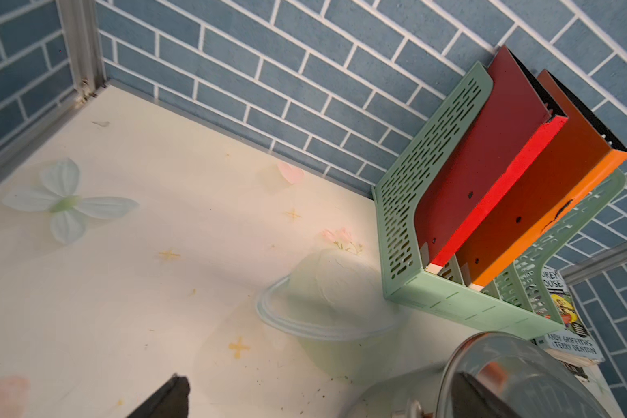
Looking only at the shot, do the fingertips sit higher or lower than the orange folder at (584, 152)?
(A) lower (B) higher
(A)
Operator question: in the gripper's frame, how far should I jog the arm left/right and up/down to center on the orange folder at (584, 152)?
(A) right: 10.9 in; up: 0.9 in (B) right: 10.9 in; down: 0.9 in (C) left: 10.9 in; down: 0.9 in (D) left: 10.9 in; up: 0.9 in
(A)
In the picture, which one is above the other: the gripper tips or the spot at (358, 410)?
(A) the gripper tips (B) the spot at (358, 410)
(A)
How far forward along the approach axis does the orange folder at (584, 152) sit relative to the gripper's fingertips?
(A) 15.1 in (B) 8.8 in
(B)
